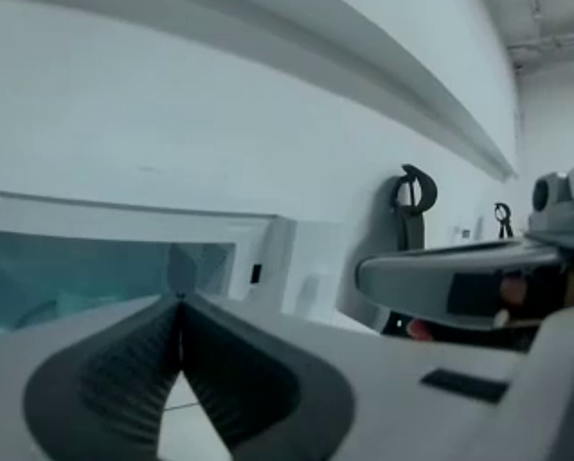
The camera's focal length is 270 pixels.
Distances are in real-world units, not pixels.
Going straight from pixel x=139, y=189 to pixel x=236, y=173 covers 0.22 m.
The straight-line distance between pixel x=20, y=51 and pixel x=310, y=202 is 0.77 m.
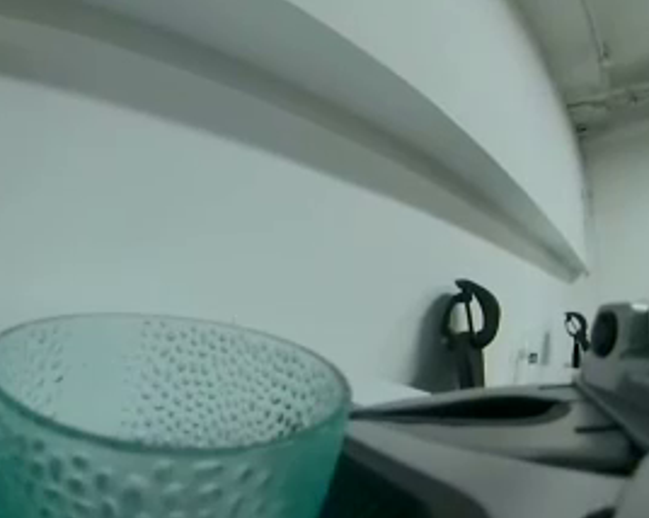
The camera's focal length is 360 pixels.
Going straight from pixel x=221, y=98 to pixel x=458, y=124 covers 0.56 m.
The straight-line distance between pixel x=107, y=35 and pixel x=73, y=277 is 0.35 m.
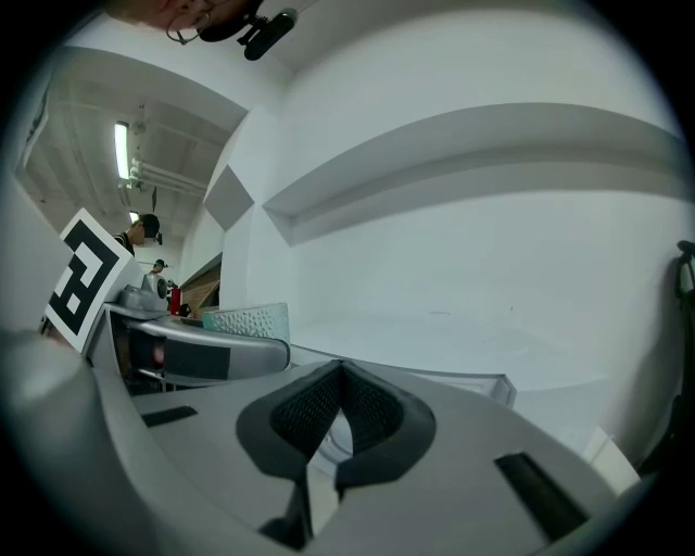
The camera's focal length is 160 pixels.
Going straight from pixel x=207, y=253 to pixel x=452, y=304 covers 1.85 m.
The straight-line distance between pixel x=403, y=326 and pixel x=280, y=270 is 0.54 m.
